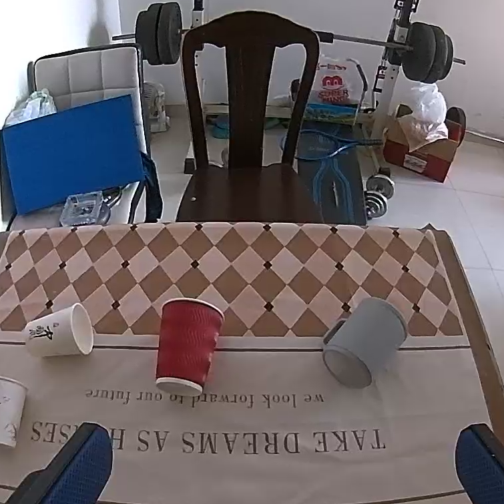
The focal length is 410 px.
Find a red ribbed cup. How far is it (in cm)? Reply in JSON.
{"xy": [192, 323], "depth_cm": 51.7}
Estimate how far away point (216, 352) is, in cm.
58.3
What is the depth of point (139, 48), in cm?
108.1
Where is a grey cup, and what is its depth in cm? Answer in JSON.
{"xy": [362, 341], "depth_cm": 52.1}
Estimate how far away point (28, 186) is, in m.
1.064
